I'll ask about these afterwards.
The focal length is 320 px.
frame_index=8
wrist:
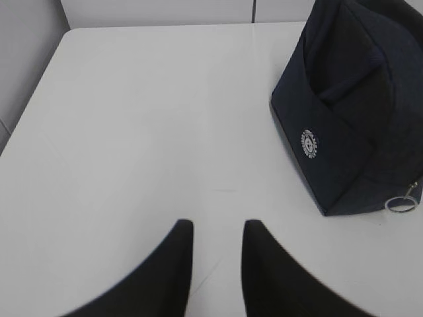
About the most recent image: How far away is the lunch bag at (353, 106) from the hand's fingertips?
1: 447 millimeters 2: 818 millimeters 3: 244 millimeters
3: 244 millimeters

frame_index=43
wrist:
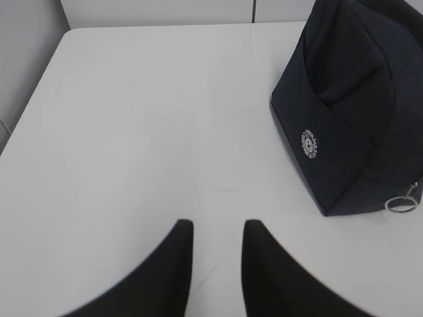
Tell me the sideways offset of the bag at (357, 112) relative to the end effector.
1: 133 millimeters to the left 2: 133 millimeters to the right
2: 133 millimeters to the right

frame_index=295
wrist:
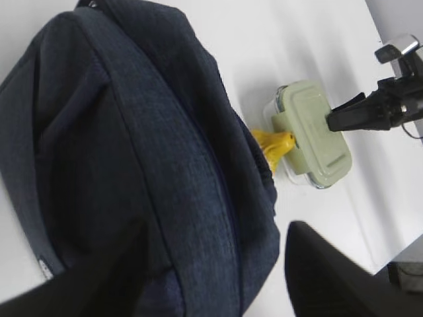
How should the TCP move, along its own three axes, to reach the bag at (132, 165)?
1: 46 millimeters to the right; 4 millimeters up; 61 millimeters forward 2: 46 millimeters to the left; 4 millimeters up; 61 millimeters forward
2: 46 millimeters to the left; 4 millimeters up; 61 millimeters forward

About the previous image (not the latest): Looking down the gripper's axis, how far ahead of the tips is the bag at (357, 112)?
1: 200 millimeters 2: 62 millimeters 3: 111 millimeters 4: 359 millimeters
1: 200 millimeters

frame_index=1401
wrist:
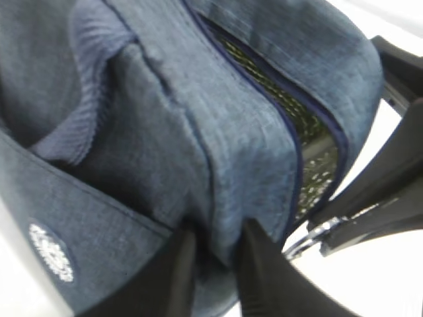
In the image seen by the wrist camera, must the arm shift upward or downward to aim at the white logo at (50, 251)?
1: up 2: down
2: down

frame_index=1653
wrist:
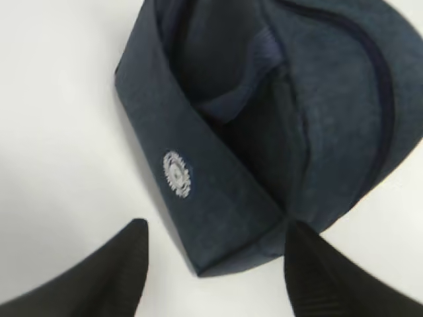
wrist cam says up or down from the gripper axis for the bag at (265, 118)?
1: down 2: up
2: up

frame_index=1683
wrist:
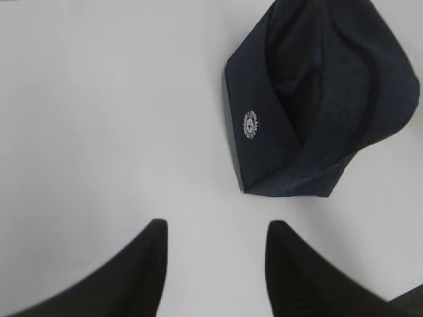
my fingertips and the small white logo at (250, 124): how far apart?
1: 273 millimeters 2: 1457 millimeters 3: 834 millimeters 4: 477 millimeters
1: 273 millimeters

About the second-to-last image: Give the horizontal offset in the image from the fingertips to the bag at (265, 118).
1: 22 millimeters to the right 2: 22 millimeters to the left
1: 22 millimeters to the right

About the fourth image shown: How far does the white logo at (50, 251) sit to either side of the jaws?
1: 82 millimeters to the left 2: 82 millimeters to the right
1: 82 millimeters to the left

